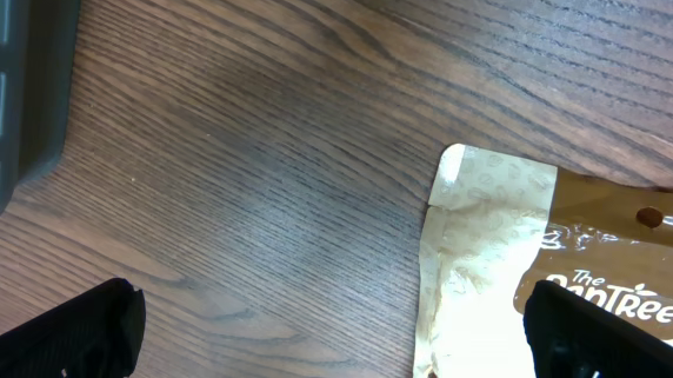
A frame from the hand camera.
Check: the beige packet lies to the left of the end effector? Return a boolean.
false

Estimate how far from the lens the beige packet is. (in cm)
approx. 14.6 centimetres

